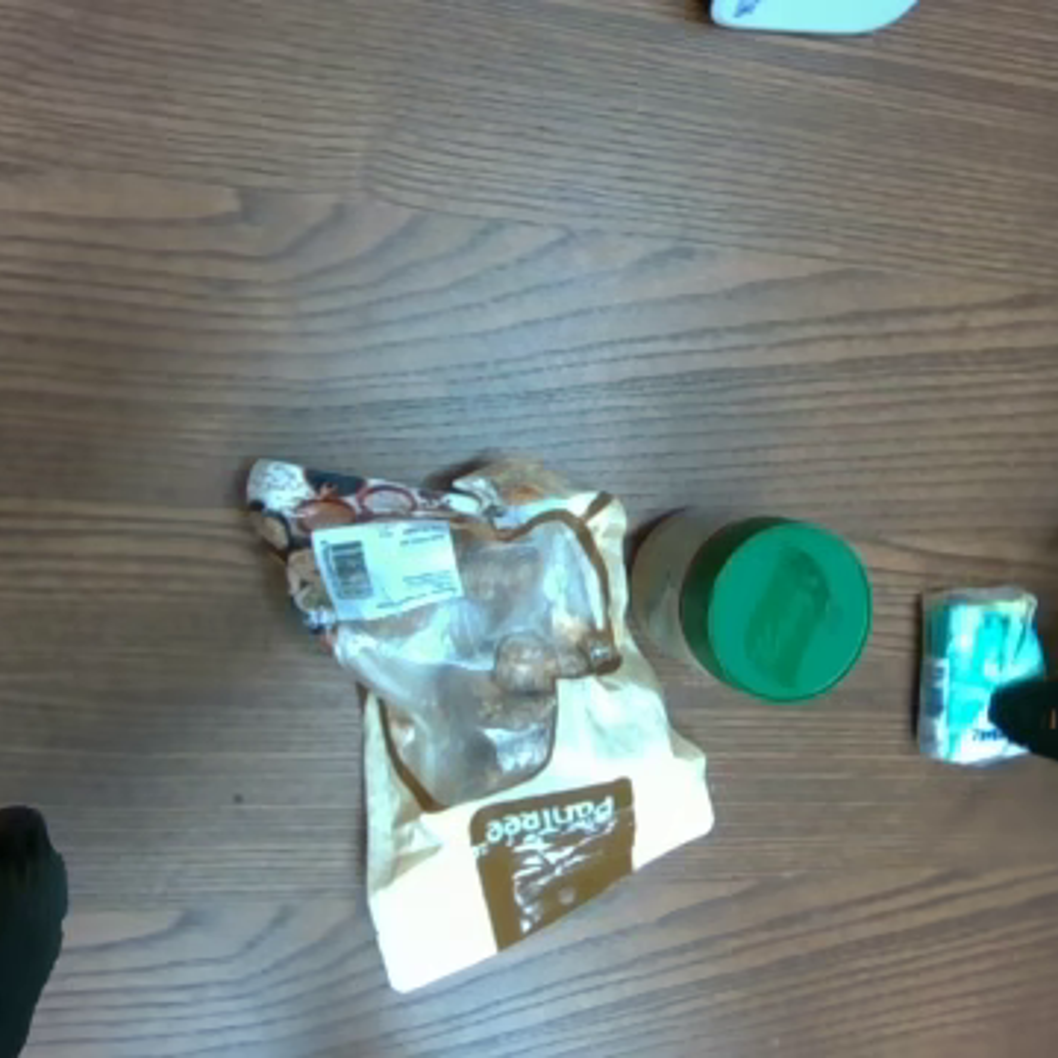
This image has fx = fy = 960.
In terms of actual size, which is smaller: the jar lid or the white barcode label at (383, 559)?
The white barcode label

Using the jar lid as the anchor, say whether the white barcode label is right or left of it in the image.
Left

